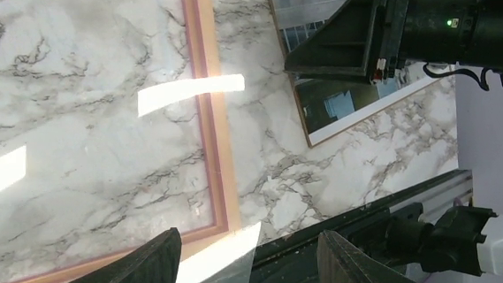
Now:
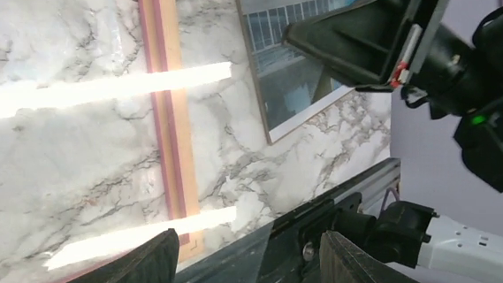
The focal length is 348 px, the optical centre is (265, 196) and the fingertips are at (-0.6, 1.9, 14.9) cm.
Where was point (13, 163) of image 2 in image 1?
[85, 153]
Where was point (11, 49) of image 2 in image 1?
[87, 67]
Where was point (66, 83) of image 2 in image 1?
[126, 92]
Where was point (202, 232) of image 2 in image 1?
[243, 226]
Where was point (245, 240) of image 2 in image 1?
[288, 240]
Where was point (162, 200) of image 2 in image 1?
[205, 193]
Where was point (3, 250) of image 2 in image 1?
[74, 222]
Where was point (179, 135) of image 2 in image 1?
[220, 136]
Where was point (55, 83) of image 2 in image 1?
[118, 92]
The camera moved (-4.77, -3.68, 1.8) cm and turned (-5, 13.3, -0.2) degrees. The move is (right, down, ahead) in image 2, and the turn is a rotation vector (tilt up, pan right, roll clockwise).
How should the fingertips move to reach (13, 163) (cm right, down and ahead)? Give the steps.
Match in image 1: (85, 153)
Lens distortion: small
Without the rotation = (85, 153) rotated by (5, -13.3, 0.2) degrees = (-38, 110)
Shift in y = 110 - 163 = -53 px
Pixels from centre = 110 - 196 = -86 px
Depth = (focal length * move down - pixels from centre * move ahead) / shift = (348 * (-3.68) - (-86) * 1.8) / (-53) = (-1280.64 - (-154.8)) / (-53) = -1125.84 / (-53) = 21.2 cm
Right of the camera ≈ -15.6 cm
Down from the camera ≈ -2.0 cm
Offset = (right, down, depth) - fingertips = (-15.6, -2.0, 21.2) - (-0.6, 1.9, 14.9) = (-15.0, -3.9, 6.3) cm
Would the fingertips close on that exact spot? no
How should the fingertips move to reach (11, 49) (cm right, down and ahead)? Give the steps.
Match in image 1: (87, 67)
Lens distortion: small
Without the rotation = (87, 67) rotated by (5, -13.3, 0.2) degrees = (-42, 4)
Shift in x = -42 - 11 = -53 px
Pixels from centre = -42 - 265 = -307 px
Depth = (focal length * move right - pixels from centre * move ahead) / shift = (348 * (-4.77) - (-307) * 1.8) / (-53) = (-1659.96 - (-552.6)) / (-53) = -1107.36 / (-53) = 20.9 cm
Right of the camera ≈ -15.5 cm
Down from the camera ≈ -9.0 cm
Offset = (right, down, depth) - fingertips = (-15.5, -9.0, 20.9) - (-0.6, 1.9, 14.9) = (-14.9, -10.9, 6.0) cm
Would the fingertips close on that exact spot? no
